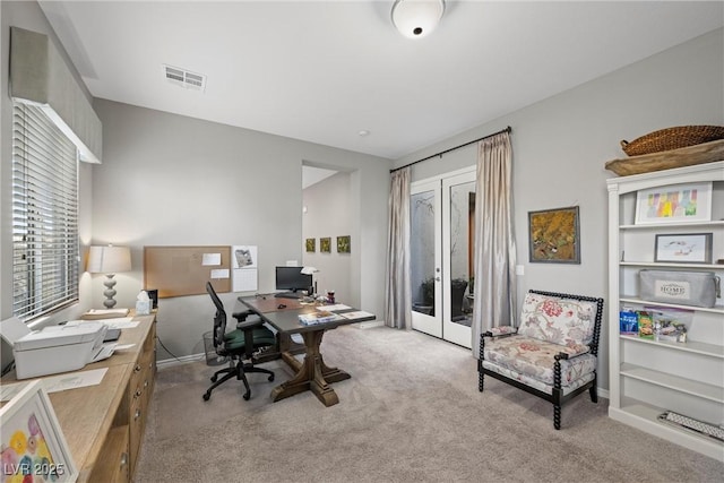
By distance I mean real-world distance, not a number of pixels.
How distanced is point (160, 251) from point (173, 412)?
69.1 inches

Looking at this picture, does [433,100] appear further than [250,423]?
Yes

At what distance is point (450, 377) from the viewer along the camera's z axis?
10.4 feet

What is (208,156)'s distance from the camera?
3768 millimetres

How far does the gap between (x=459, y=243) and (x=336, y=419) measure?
108 inches

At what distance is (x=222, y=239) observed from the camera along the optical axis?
12.7ft

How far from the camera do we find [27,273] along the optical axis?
1.88 m

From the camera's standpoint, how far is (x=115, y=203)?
3270 mm

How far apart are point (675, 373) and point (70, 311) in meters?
4.78

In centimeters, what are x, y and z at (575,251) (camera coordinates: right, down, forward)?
(203, 10, 294)

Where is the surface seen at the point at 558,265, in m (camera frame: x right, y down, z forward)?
(1.96, 0.24, 3.09)

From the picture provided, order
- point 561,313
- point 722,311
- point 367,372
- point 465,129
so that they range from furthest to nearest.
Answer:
point 465,129
point 367,372
point 561,313
point 722,311

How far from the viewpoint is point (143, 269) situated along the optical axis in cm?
340

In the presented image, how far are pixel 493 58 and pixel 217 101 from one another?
271 centimetres

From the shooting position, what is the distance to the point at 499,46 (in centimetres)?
240

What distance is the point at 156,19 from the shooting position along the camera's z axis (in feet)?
6.96

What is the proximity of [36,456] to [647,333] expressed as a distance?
3.39 metres

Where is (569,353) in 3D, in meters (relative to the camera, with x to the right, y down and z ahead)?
(1.60, 0.86, 2.38)

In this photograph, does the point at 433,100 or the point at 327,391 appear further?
the point at 433,100

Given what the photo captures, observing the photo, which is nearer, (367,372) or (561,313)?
(561,313)

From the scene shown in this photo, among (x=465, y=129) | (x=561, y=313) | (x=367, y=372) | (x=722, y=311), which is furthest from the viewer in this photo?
(x=465, y=129)

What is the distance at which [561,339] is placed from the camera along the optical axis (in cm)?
273

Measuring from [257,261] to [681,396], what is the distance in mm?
4246
